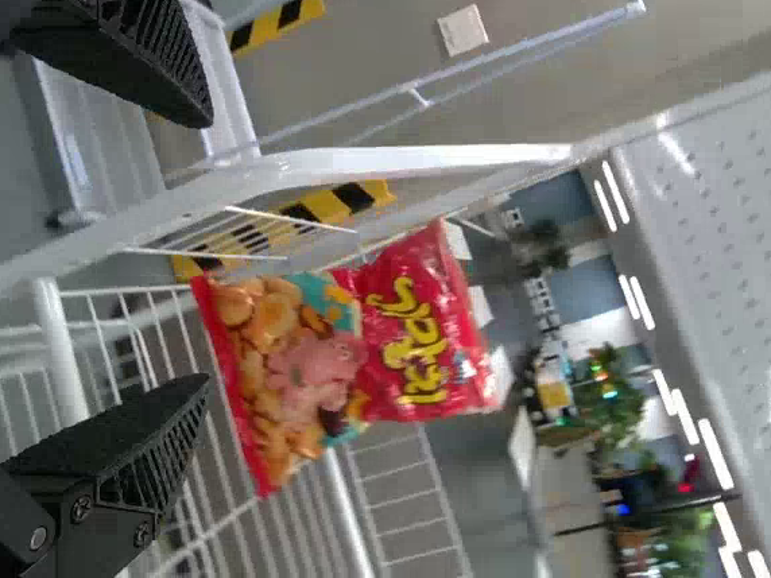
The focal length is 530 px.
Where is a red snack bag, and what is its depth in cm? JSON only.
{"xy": [426, 369], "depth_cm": 42.9}
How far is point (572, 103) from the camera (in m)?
1.451
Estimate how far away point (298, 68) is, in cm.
169.4
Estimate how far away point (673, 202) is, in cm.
44.5
